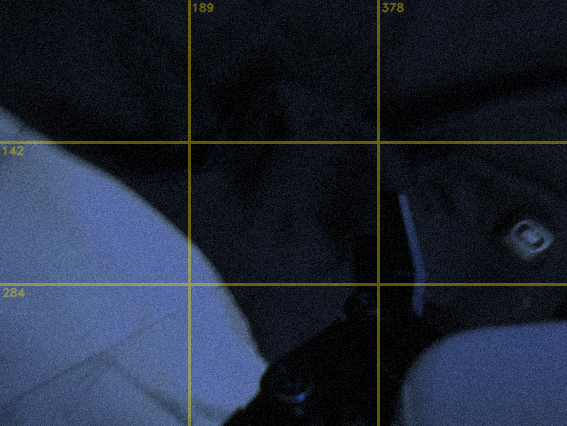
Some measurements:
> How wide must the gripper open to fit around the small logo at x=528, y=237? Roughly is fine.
0.02 metres.
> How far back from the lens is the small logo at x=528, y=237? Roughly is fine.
0.24 metres.
